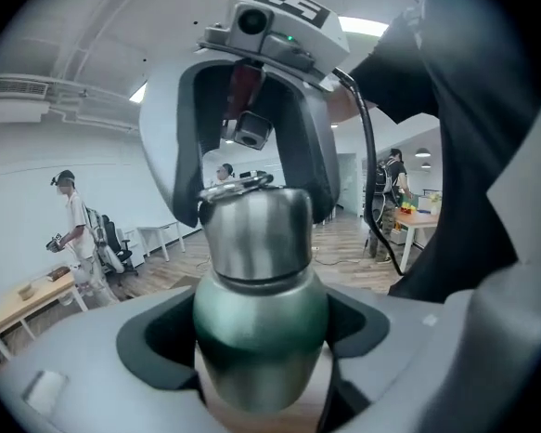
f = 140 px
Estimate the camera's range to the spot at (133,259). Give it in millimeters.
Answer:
Maybe 2027 mm.
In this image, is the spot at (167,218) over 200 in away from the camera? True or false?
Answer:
False
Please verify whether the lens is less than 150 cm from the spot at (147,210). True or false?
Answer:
False
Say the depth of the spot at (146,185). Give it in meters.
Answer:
Estimated at 2.649 m.
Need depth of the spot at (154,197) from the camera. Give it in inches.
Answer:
Looks like 114.4 in.
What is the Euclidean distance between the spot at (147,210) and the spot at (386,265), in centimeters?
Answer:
Estimated: 500.1 cm.
